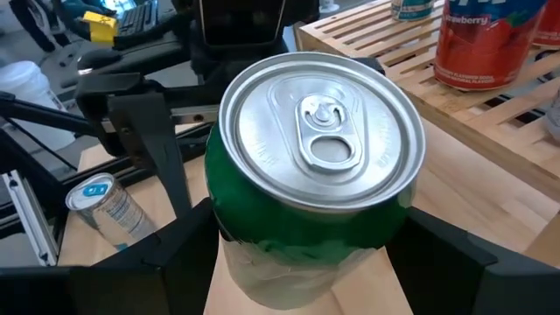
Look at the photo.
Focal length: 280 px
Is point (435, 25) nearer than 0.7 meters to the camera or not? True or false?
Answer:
true
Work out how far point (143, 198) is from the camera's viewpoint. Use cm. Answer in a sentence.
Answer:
The estimated depth of point (143, 198) from the camera is 47.3 centimeters.
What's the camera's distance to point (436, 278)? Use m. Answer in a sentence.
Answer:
The distance between the lens and point (436, 278) is 0.073 meters.
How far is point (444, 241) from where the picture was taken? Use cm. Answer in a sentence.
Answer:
Point (444, 241) sits 6.9 centimeters from the camera.
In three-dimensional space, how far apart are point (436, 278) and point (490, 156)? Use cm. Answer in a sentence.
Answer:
Measured in 3D, the distance from point (436, 278) to point (490, 156) is 18.3 centimeters.
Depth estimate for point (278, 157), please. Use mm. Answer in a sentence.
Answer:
The range from the camera to point (278, 157) is 72 millimeters.
